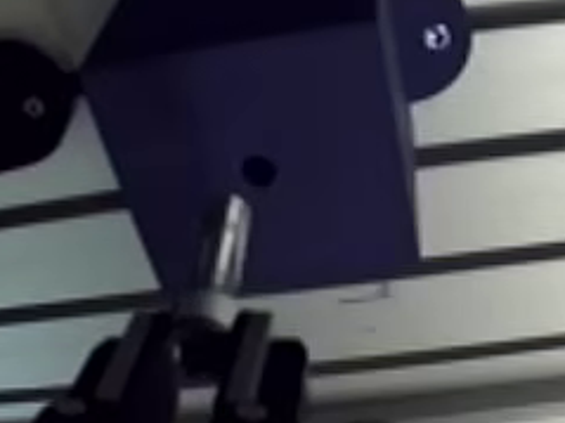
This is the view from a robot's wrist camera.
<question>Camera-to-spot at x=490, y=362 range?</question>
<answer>37.2 centimeters</answer>
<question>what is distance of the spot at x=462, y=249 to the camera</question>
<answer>33.2 centimeters</answer>
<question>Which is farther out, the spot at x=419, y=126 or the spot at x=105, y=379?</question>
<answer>the spot at x=419, y=126</answer>
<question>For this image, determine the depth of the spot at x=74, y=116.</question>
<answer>30.9 centimeters</answer>
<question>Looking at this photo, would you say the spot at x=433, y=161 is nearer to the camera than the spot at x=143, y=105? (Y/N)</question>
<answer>N</answer>
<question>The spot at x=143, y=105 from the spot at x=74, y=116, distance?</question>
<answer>9.5 centimeters</answer>
